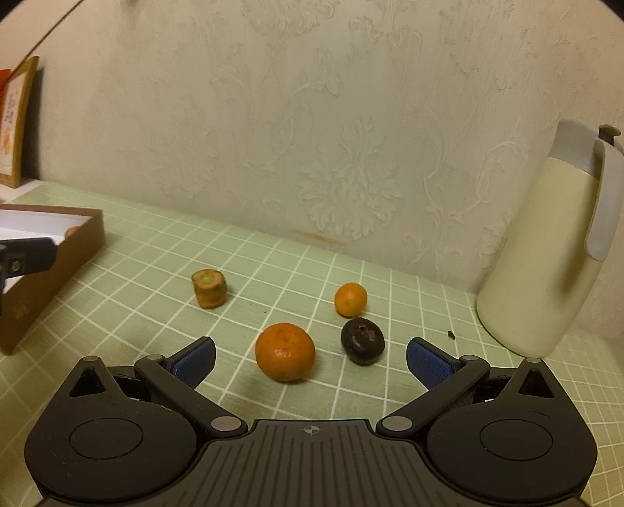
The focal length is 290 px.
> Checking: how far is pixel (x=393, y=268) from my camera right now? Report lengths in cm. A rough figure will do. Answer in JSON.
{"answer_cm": 42}
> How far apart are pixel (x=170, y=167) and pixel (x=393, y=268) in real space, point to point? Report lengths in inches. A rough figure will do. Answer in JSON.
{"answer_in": 15}
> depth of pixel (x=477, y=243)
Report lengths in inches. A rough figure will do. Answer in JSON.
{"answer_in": 15}
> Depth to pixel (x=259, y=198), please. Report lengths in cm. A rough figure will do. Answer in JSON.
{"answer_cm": 41}
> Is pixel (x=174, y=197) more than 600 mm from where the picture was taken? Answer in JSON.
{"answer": false}
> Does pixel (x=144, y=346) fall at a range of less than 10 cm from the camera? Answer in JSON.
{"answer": false}
